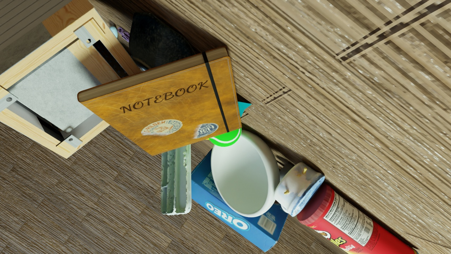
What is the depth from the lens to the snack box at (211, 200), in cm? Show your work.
Edges: (194, 169), (279, 236)
Actual size across the line of sight ≈ 26.1 cm
Size in pixels = √((279 − 194)² + (236 − 169)²) = 108 px
Focal length ≈ 320 px
Distance = focal length × actual size / size in pixels = 320 × 26.1 / 108 = 77.3 cm
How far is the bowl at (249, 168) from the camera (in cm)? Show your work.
Edges: (244, 130), (245, 216)
Actual size across the line of sight ≈ 17.6 cm
Size in pixels = √((245 − 244)² + (216 − 130)²) = 86 px
Distance = focal length × actual size / size in pixels = 320 × 17.6 / 86 = 65.5 cm
